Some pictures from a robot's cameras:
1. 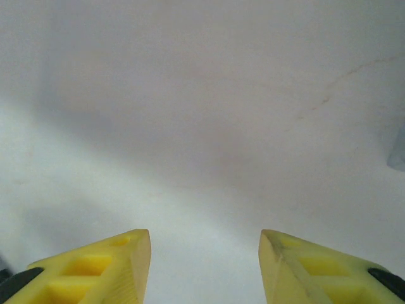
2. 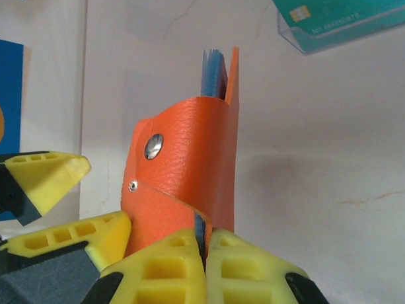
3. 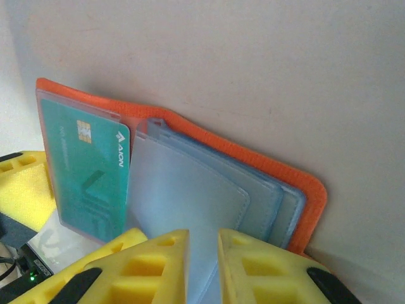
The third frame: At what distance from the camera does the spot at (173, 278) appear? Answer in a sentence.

The camera is 61 mm from the spot at (173, 278).

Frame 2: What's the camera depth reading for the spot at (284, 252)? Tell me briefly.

194 mm, roughly.

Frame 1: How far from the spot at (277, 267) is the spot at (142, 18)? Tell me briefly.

~241 mm

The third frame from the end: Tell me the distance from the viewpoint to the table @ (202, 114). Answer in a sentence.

It's roughly 205 mm from the lens.

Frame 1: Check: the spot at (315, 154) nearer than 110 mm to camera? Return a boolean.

False

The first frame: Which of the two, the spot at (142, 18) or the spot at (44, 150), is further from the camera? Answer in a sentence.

The spot at (44, 150) is deeper.

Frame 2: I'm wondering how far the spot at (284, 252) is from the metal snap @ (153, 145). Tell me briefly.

Roughly 154 mm.

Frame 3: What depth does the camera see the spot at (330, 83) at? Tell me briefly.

Looks like 69 mm.

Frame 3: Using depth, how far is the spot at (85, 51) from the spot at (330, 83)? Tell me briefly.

About 127 mm.

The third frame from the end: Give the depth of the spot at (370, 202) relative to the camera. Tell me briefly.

Roughly 148 mm.

